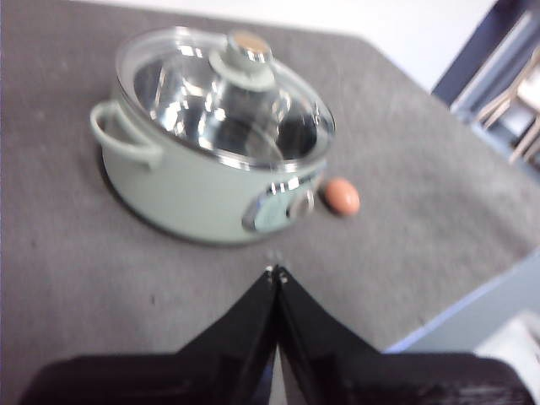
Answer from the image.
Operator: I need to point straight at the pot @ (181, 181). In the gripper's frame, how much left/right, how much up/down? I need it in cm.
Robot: 8.6 centimetres to the left, then 3.3 centimetres down
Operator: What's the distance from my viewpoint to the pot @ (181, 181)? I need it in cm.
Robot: 34.9 centimetres
